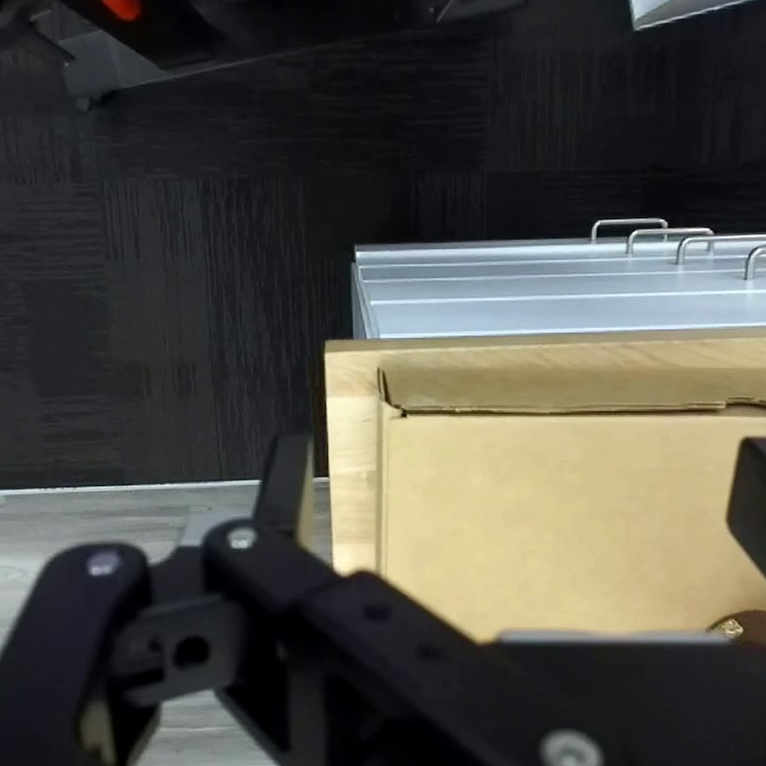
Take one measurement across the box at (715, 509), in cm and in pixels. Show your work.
Physical size ≈ 12.1 cm
Edges: (715, 619), (716, 370)
Size in pixels = √((716 - 715)² + (619 - 370)²) = 249 px
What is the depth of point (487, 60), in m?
1.185
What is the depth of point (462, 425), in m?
0.332
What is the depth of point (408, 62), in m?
1.180
